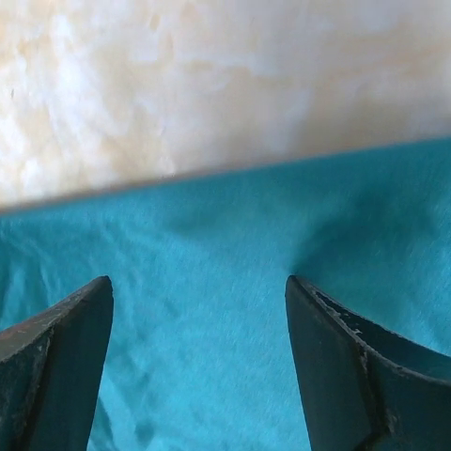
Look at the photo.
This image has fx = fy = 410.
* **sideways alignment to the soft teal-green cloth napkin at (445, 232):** 7.6 centimeters right
